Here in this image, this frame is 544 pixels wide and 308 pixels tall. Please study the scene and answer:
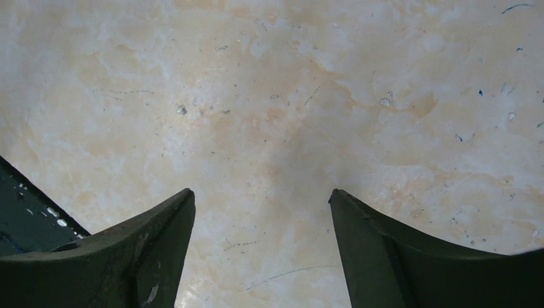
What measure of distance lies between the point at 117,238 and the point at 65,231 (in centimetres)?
27.4

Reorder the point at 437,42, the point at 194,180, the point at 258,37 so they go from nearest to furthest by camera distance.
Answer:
1. the point at 437,42
2. the point at 258,37
3. the point at 194,180

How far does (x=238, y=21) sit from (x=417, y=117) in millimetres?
160

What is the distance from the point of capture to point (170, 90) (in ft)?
0.814

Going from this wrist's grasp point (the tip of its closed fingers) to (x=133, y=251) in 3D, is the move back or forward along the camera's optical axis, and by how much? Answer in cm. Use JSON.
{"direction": "back", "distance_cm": 6.9}

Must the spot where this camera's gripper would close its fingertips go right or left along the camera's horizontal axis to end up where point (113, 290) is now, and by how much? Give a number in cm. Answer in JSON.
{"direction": "left", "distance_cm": 3.7}

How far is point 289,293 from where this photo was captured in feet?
0.785

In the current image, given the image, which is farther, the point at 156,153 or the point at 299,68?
the point at 156,153

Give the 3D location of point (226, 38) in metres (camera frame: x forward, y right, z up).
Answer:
(0.232, -0.039, 0.099)

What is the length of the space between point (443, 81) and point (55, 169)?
367 millimetres

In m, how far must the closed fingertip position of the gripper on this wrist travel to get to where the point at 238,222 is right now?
0.105

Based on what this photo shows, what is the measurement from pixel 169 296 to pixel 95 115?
0.228 meters

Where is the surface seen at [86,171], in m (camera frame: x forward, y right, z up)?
(0.277, -0.187, -0.016)

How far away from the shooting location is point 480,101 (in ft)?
0.636

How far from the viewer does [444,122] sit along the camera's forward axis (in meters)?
0.200

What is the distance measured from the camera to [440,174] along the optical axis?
204mm

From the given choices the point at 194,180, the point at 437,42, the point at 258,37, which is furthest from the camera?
the point at 194,180

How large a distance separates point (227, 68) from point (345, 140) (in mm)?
115

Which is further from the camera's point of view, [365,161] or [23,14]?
[23,14]

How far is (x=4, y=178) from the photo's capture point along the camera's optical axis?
0.988ft

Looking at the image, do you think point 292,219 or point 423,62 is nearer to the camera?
point 423,62

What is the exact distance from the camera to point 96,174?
0.901ft

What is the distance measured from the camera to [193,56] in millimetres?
240

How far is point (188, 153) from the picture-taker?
0.817 feet

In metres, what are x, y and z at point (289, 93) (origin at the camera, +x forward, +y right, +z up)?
(0.224, 0.014, 0.050)

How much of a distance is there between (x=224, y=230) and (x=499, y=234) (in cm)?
21.4

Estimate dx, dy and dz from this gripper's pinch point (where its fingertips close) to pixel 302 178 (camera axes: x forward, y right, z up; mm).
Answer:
(79, 29, 2)
